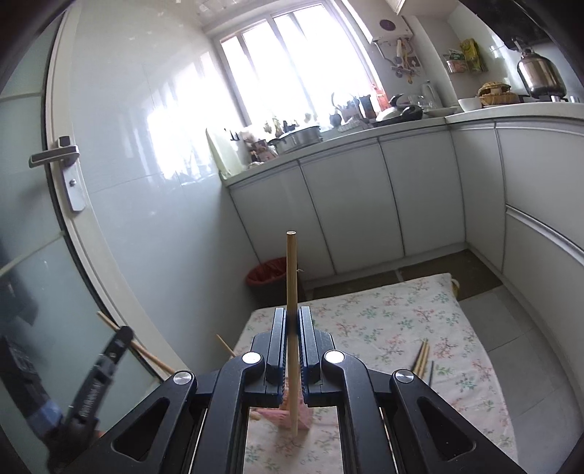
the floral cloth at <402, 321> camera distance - 0.48 m
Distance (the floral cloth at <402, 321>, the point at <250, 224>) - 0.92 m
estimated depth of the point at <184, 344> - 0.62 m
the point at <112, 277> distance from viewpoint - 0.34 m
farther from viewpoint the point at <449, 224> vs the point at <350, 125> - The point at <350, 125>
